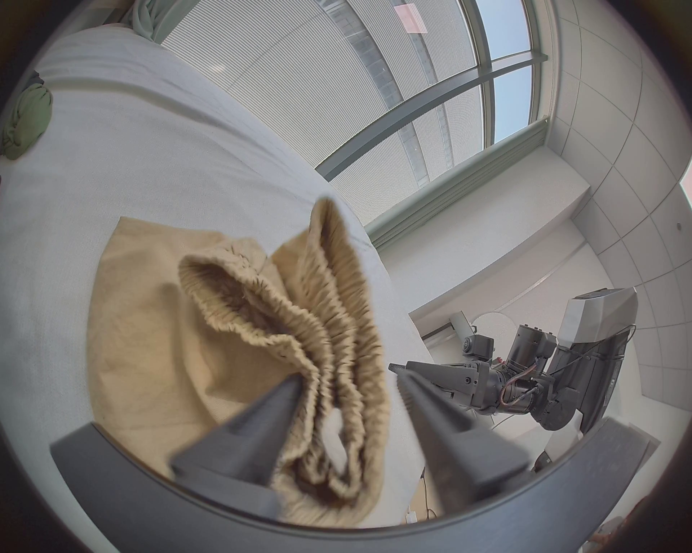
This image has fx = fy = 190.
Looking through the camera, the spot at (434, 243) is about 1.804 metres away.
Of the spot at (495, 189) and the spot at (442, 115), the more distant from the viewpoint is the spot at (495, 189).
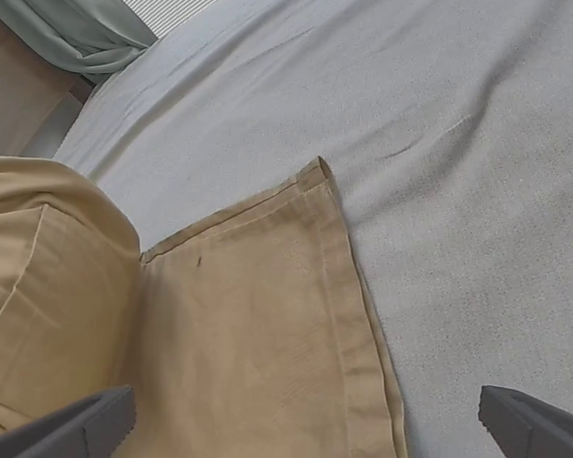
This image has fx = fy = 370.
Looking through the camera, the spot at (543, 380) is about 0.136 metres away.
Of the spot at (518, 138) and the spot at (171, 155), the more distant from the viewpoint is the spot at (171, 155).
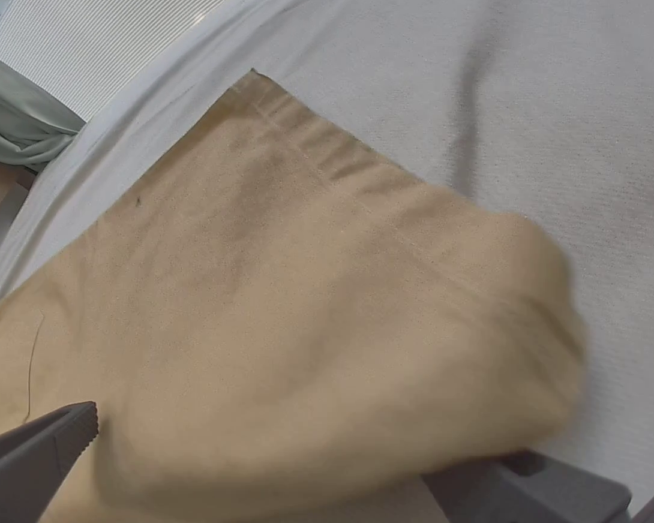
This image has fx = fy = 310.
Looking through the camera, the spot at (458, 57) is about 0.136 metres away.
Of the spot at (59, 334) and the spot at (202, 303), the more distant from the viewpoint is the spot at (59, 334).
